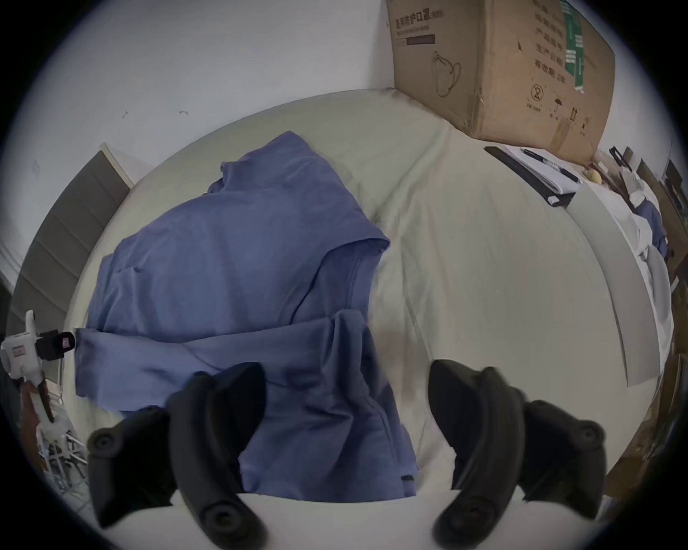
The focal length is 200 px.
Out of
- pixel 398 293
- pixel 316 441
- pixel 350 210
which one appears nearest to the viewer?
pixel 316 441

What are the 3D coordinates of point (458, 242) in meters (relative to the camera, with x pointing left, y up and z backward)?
(-0.105, 0.030, -0.166)

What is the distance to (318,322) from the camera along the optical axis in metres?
0.14

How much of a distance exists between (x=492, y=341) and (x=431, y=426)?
0.07m

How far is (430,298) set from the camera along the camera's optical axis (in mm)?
145

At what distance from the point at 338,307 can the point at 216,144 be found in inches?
25.79

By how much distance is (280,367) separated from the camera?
158mm

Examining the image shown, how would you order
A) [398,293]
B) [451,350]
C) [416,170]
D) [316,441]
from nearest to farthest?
[316,441]
[451,350]
[398,293]
[416,170]

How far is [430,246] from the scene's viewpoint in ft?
0.55

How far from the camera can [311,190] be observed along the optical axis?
0.677ft

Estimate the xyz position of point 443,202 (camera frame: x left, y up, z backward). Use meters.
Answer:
(-0.107, 0.078, -0.193)

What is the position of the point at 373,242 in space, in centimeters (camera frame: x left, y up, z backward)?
(-2.4, 2.6, -16.1)

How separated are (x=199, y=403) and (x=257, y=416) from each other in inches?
2.07

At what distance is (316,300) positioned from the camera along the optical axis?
0.15 metres

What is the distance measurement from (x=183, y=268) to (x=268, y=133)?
14.99 inches

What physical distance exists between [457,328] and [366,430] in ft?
0.31

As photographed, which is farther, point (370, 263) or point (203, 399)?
point (370, 263)

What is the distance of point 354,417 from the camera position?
0.371ft

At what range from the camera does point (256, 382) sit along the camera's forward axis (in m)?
0.11

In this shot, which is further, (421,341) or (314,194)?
(314,194)

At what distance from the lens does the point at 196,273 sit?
0.627 feet

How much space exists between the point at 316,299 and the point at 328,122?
0.41 m

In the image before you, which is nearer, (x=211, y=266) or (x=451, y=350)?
(x=451, y=350)
